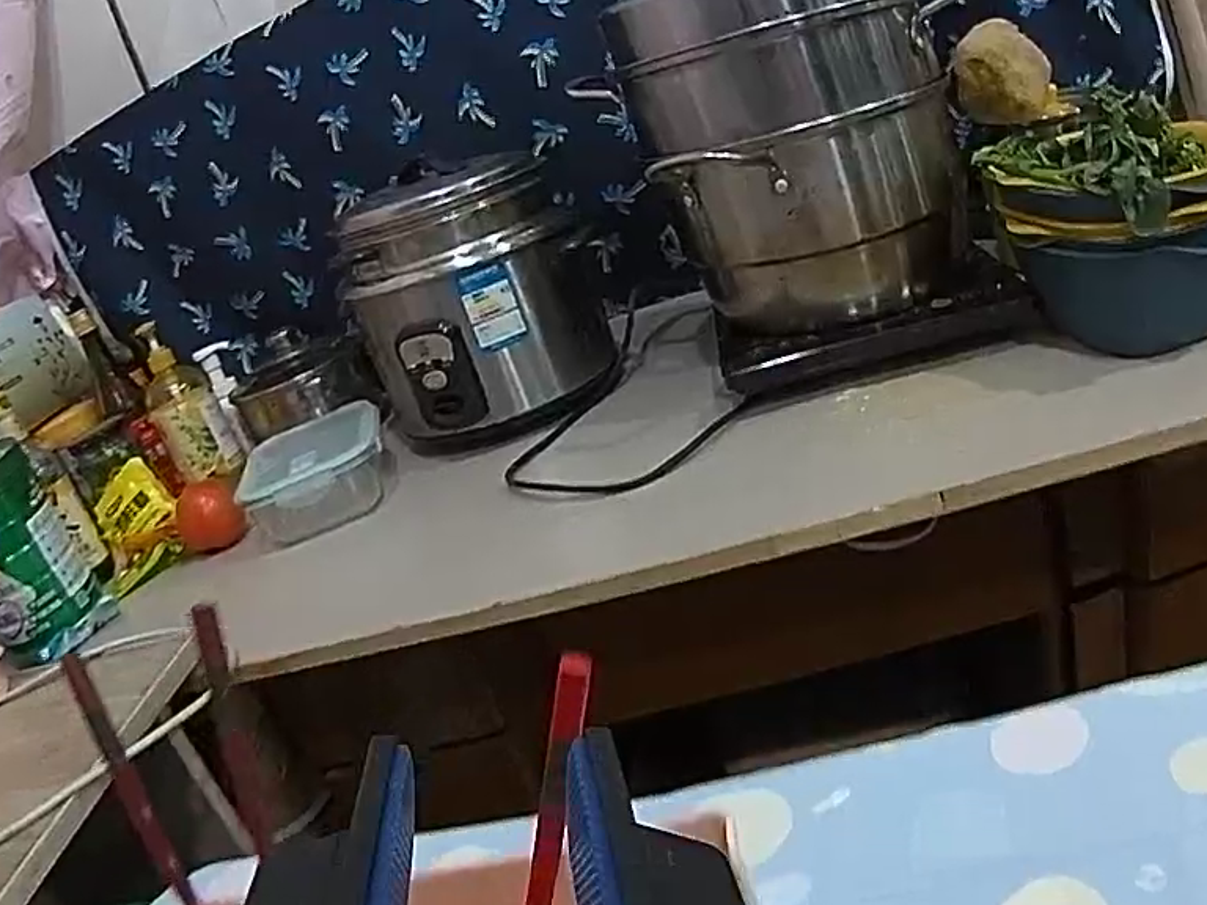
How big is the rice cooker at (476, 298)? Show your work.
Real span: about 26.1 cm
Edge pixels: (431, 173), (524, 427)
Span in the image = sqrt((524 - 431)^2 + (427 - 173)^2) = 270 px
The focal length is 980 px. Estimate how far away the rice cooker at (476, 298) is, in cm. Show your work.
Distance = focal length * real span / span in the image = 980 * 26.1 / 270 = 94.7 cm
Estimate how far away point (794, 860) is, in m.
0.405
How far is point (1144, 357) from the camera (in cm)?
61.3
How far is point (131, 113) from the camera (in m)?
1.147
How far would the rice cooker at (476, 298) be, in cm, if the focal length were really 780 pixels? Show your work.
Distance = focal length * real span / span in the image = 780 * 26.1 / 270 = 75.4 cm
